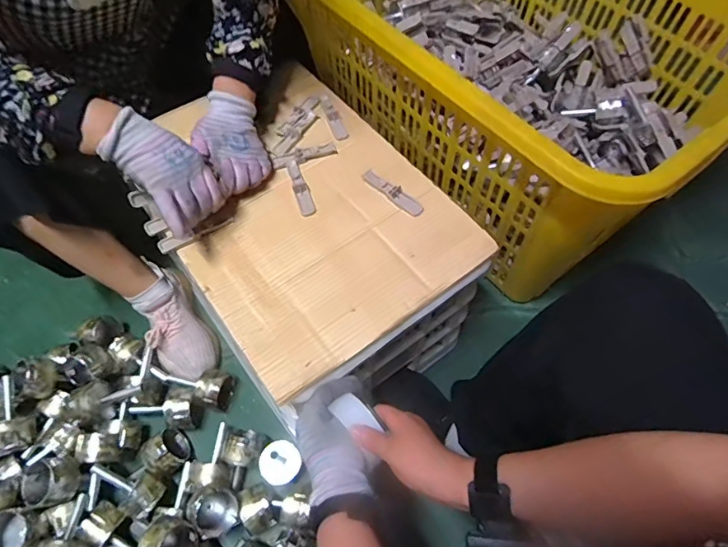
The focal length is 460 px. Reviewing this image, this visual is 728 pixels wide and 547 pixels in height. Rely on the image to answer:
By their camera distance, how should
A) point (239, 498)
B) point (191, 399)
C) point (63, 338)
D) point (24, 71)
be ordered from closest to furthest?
1. point (24, 71)
2. point (239, 498)
3. point (191, 399)
4. point (63, 338)

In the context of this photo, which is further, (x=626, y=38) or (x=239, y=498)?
(x=626, y=38)

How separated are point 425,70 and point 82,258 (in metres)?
0.577

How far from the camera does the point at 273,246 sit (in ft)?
2.020

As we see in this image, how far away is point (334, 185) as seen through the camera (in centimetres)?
66.6

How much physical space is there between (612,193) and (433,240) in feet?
0.702

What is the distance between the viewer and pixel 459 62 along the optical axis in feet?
3.072

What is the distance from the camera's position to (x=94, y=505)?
66.1cm

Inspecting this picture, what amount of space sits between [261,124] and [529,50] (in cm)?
67.6

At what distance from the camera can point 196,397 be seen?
2.444 feet

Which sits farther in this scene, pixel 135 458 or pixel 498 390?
pixel 135 458

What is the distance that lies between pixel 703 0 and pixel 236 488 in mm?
1139

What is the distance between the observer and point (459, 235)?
614mm

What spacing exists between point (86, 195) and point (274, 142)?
1.032 ft

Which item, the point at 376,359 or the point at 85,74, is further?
the point at 85,74

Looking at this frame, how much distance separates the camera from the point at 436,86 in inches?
24.86

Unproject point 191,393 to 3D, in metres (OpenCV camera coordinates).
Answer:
(-0.280, 0.194, 0.748)

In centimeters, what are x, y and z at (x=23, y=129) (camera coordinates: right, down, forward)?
(-36.6, -15.4, 49.5)

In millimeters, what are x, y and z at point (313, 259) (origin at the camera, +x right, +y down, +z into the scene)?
(-66, -18, 605)

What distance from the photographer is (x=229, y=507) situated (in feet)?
2.166

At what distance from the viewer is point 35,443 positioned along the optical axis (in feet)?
2.292

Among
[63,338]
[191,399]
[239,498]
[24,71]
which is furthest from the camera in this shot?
[63,338]

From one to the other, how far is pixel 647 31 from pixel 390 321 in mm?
823
